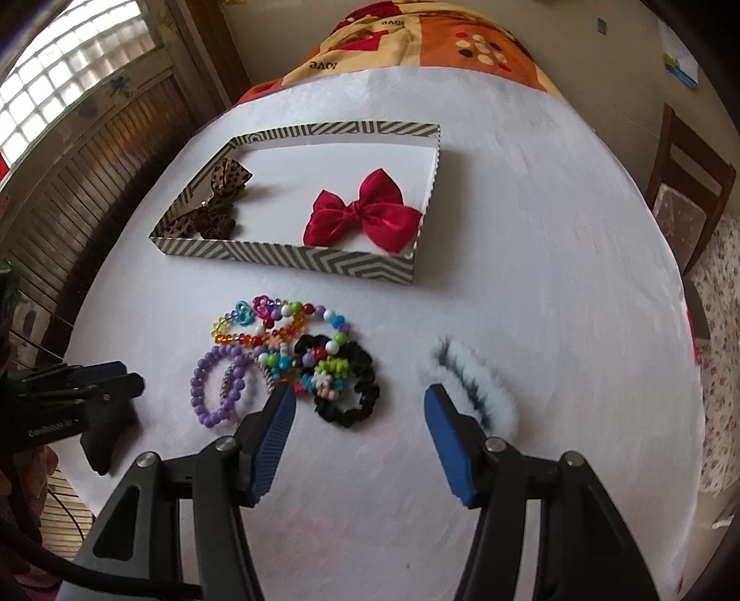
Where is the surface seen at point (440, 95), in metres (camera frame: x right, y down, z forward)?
(0.126, -0.333, 0.318)

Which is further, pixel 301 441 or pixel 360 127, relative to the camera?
pixel 360 127

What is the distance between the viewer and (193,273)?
0.917ft

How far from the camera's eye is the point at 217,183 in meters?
0.30

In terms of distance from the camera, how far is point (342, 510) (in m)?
0.16

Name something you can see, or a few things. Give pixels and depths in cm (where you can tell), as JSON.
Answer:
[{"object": "box", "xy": [296, 259], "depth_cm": 23.7}, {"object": "desk", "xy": [532, 323], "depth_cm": 19.5}, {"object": "bracelets", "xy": [277, 352]}]

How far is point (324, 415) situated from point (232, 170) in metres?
0.30

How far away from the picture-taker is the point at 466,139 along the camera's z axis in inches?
12.20

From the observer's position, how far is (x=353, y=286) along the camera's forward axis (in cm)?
23.4

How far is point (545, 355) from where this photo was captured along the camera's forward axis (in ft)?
0.60

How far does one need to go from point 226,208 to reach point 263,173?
86 millimetres

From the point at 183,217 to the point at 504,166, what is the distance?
41.0cm

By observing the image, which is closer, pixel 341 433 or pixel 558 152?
pixel 341 433

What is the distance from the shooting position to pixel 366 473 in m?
0.17

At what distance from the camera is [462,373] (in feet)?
0.50

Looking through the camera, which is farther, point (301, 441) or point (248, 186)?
point (248, 186)

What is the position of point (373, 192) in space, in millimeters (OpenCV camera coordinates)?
(14, -111, 237)

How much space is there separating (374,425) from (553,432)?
13.3 centimetres
